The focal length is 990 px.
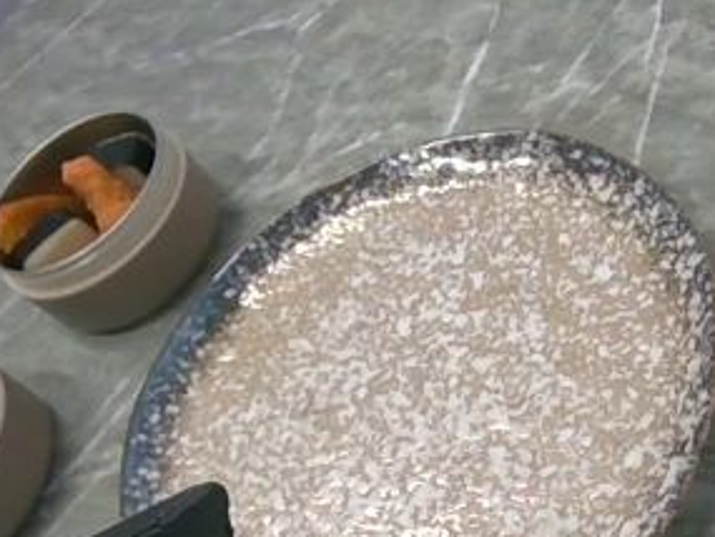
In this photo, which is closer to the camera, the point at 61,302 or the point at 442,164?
the point at 442,164

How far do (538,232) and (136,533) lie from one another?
339 mm

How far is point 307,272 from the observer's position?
1.633 feet

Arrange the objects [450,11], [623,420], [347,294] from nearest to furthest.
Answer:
[623,420], [347,294], [450,11]

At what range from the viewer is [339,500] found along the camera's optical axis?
0.406 m

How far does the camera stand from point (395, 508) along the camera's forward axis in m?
0.391

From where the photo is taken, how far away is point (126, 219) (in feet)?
1.682

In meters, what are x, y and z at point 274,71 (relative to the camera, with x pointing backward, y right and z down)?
(-0.636, -0.048, -0.118)

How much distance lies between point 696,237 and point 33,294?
0.333 m

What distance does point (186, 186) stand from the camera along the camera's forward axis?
534mm

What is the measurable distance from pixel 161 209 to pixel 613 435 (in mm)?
266

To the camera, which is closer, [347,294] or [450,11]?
[347,294]

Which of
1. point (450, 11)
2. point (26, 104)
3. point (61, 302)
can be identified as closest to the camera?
point (61, 302)

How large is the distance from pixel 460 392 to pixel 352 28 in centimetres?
29.4

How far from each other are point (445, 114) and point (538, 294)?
0.150 metres

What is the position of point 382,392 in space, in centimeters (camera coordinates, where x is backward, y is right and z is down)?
(-42.9, 1.1, 5.4)

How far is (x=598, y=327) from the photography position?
394 millimetres

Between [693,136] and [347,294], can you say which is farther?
[347,294]

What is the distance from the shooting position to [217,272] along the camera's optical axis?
54.4 cm

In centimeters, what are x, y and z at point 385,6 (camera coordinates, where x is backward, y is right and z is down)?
(-62.3, 1.9, -15.7)

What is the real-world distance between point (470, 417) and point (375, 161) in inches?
7.31

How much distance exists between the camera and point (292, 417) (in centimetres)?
44.6

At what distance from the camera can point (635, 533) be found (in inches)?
12.70
